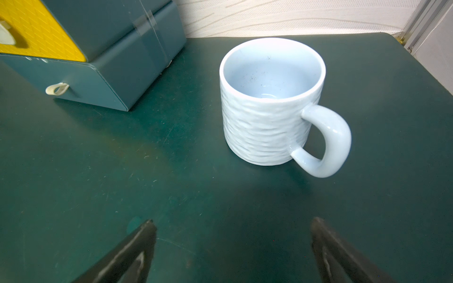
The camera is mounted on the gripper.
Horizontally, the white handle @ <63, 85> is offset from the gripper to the left.
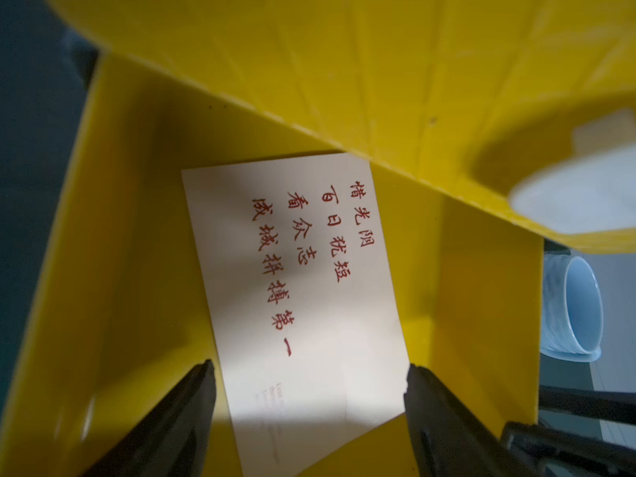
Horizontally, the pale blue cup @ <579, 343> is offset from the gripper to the right.
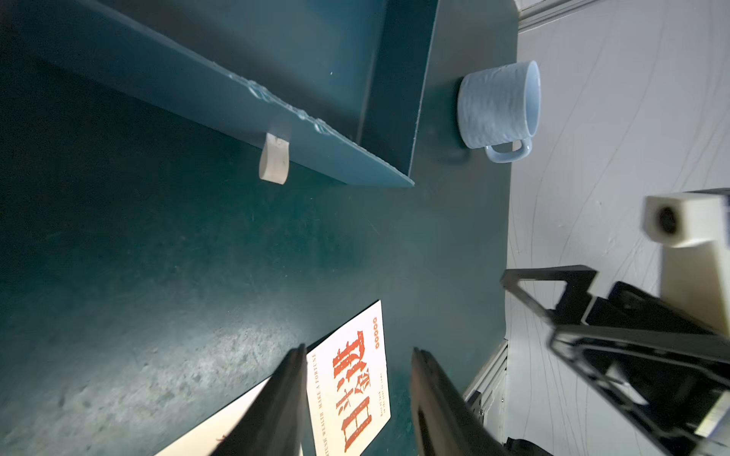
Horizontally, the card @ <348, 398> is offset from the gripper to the left.
